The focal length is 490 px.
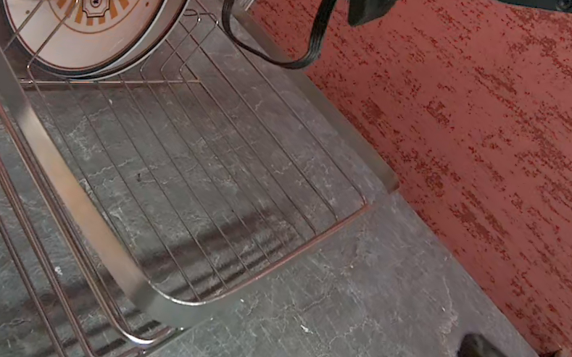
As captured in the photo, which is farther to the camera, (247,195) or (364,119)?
(364,119)

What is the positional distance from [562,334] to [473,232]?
0.509 feet

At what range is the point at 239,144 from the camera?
0.541 metres

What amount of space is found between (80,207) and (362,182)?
54.6 centimetres

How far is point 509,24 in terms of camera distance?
0.744m

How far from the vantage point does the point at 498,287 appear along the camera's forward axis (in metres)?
0.800

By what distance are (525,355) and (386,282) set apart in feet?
0.766

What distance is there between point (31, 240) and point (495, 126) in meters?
0.677

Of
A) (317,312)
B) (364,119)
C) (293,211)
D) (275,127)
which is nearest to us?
(317,312)

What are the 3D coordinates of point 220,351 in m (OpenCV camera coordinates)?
(-0.047, 0.105, 0.349)

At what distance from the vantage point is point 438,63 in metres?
0.799

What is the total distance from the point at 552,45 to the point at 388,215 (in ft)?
1.055

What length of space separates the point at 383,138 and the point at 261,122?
1.009ft

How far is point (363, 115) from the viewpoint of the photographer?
0.869 metres

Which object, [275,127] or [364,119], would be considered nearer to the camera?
[275,127]

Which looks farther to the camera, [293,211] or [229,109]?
[229,109]

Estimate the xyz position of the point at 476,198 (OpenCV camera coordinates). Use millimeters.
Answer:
(276, 19, 799)

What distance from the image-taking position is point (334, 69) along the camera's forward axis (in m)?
0.886

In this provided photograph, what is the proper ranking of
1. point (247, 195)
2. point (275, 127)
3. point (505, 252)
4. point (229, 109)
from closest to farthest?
point (247, 195) < point (229, 109) < point (275, 127) < point (505, 252)

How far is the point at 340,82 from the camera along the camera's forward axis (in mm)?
886

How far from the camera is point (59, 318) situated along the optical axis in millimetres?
278

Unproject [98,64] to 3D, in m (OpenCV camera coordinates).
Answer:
(-0.139, -0.078, 0.338)

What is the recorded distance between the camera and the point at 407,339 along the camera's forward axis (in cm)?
52.1
